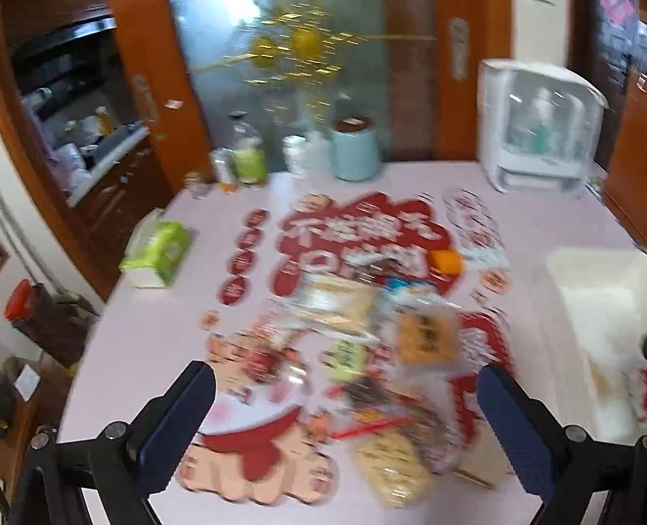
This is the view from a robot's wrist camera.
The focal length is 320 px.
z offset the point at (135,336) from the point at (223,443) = 144 millimetres
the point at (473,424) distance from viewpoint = 307 millimetres
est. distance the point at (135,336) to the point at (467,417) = 538 millimetres
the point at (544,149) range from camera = 525 millimetres
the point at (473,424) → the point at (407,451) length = 94 millimetres
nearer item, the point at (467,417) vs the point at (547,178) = The point at (467,417)
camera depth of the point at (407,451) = 282 millimetres
